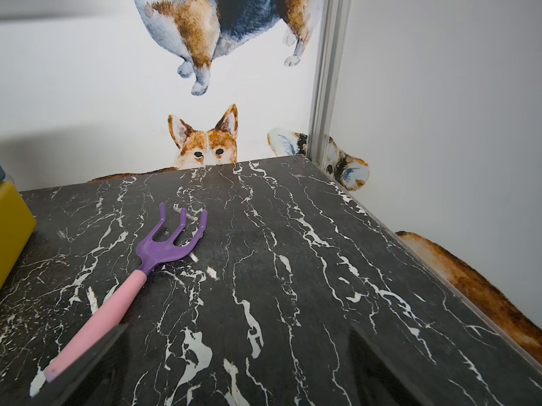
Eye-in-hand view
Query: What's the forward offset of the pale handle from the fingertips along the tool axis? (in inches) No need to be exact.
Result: 3 in
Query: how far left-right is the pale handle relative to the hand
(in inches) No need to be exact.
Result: 5 in left
